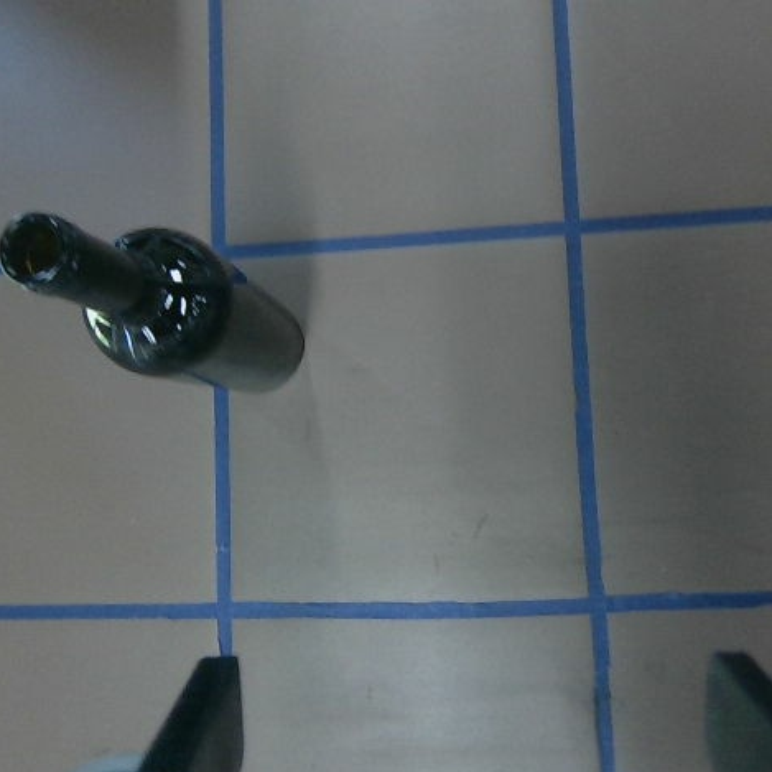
In the left-right direction, the bottle is displaced from the claw by 120 mm to the left.
